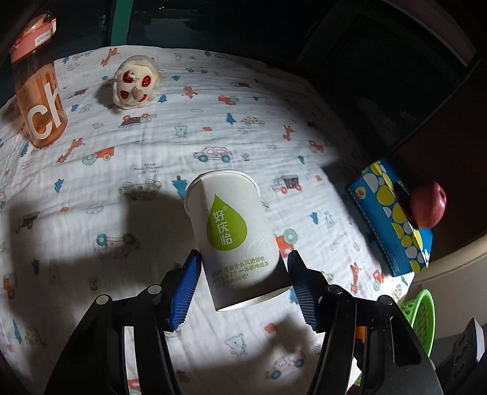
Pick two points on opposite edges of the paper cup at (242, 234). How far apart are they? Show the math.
Real size ≈ 4.8 cm
Endpoints: (198, 248), (270, 226)
Apparent size = √((270 − 198)² + (248 − 226)²) = 75 px
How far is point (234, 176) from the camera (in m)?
0.127
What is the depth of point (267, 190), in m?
0.256
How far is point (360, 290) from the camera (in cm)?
23.1
